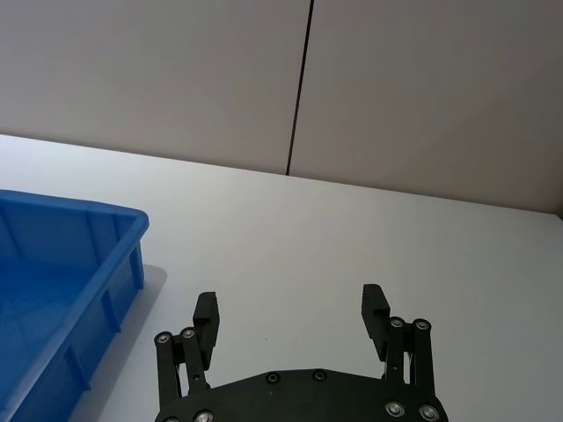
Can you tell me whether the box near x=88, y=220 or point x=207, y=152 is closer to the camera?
box near x=88, y=220
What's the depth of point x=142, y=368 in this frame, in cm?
25.5
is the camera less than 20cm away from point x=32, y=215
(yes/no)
no
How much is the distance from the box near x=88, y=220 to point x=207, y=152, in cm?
26.4
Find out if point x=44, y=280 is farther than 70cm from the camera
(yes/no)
no
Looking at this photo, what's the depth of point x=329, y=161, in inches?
20.6
